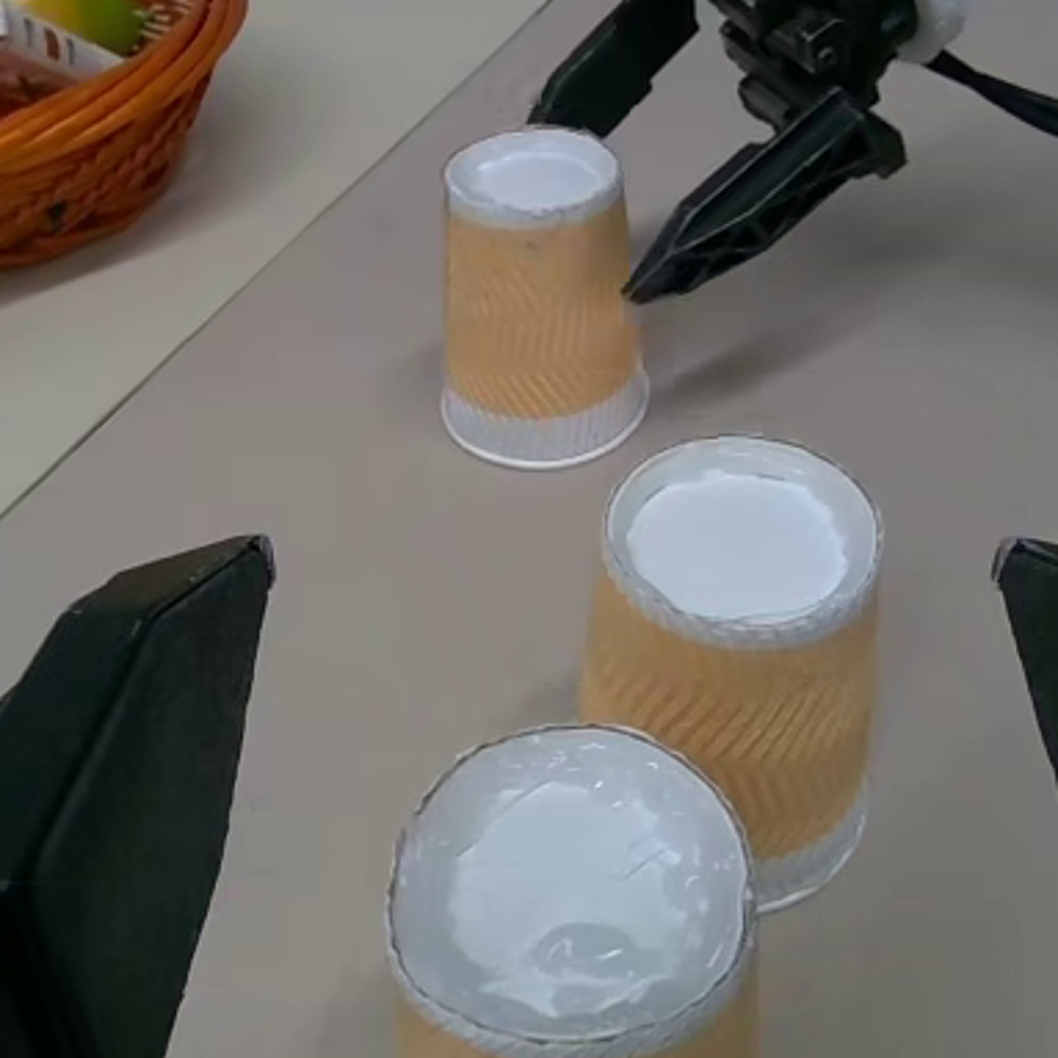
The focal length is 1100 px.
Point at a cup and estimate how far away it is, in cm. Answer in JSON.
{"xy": [736, 611], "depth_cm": 19.4}
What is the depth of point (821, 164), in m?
0.30
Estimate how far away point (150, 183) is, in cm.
46.2
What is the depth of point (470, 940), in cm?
14.9
